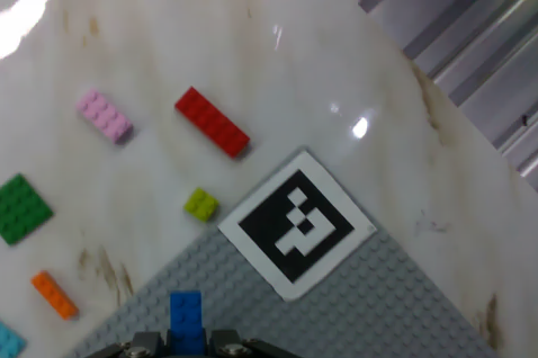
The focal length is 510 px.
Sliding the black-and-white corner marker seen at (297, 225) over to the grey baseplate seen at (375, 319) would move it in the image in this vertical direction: down.
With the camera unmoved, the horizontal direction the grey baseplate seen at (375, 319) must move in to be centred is left.
